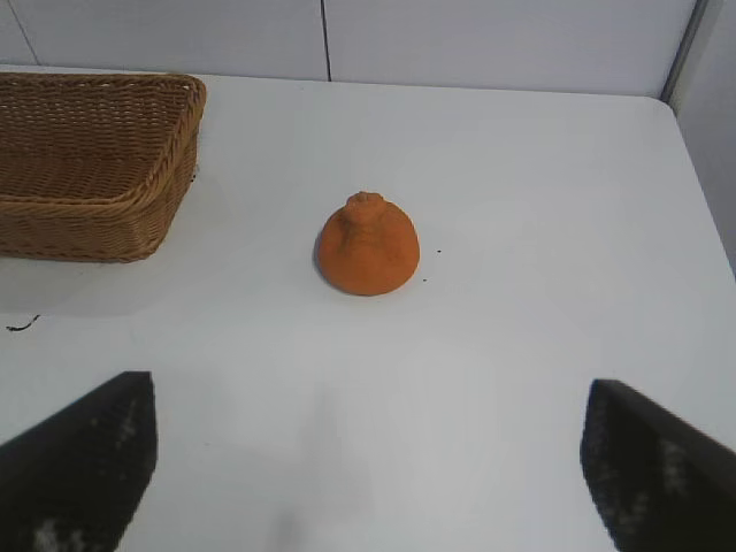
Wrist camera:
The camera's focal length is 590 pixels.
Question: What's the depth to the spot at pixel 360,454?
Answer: 36.9 cm

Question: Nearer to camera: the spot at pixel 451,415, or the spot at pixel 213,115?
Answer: the spot at pixel 451,415

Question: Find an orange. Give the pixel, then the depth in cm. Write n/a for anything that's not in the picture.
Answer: 368,246, 44.8 cm

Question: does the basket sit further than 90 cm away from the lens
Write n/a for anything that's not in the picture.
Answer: no

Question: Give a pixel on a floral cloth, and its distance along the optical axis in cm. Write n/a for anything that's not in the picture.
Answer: n/a

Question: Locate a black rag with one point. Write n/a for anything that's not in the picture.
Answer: n/a

